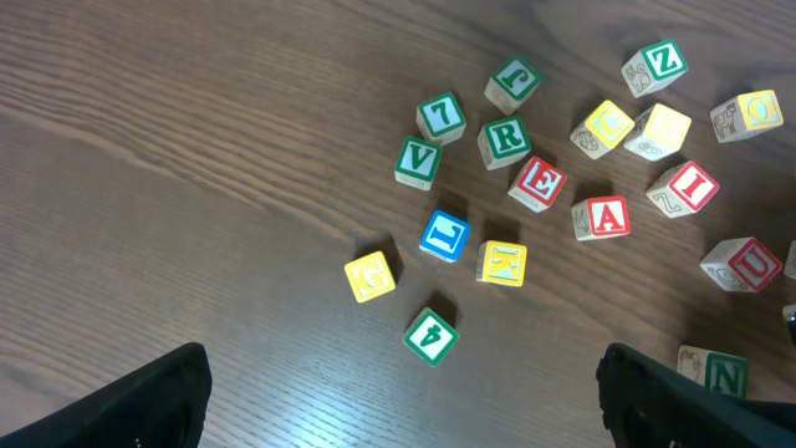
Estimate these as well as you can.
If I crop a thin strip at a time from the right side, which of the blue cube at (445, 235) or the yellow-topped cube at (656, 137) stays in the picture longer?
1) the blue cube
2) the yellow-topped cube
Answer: 1
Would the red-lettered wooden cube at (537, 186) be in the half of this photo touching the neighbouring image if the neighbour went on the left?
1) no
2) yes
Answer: 1
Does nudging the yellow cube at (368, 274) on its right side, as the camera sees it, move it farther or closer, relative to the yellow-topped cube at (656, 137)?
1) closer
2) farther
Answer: 2
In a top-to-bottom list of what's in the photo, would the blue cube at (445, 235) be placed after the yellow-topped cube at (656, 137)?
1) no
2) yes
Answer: 2
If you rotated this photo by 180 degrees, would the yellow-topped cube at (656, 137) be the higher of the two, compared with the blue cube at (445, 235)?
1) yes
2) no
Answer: 2
